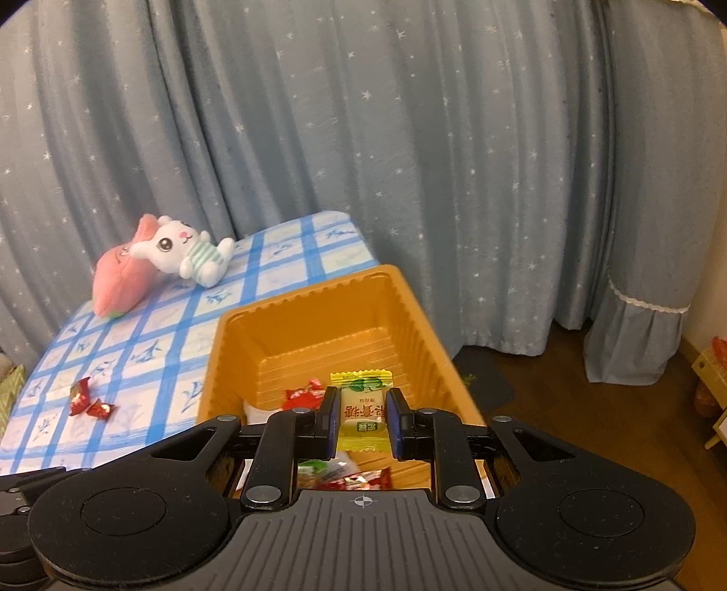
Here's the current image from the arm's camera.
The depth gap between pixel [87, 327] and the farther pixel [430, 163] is 23 cm.
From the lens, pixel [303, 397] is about 30 cm away.
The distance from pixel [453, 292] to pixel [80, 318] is 115 cm.
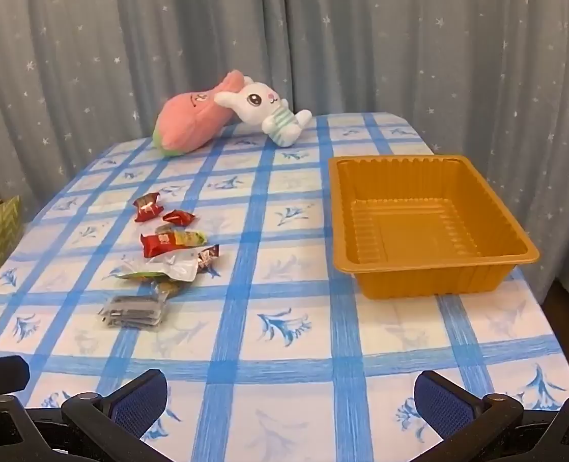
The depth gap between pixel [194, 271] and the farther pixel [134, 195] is 24 cm.
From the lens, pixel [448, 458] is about 6 cm away.
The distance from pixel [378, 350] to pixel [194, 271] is 24 cm.
